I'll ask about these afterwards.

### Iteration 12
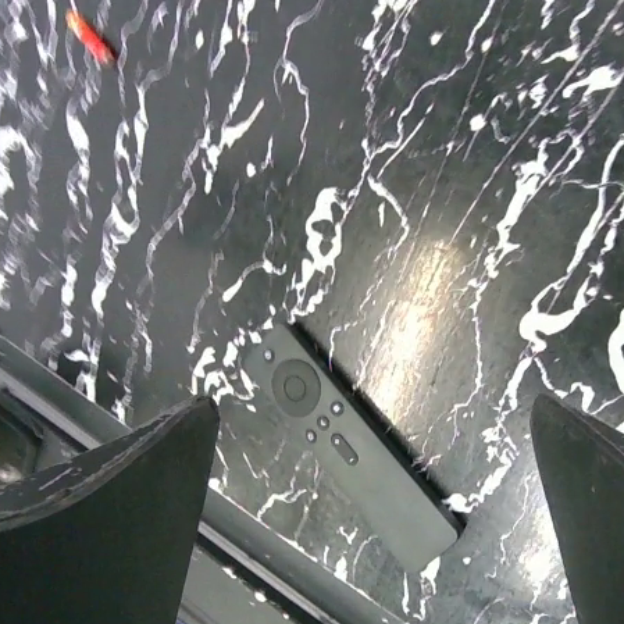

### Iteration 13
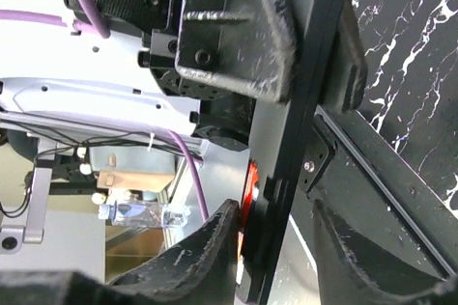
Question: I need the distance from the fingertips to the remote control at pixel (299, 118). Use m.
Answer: 0.053

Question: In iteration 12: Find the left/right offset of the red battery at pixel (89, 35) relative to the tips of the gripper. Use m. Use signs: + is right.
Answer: -0.193

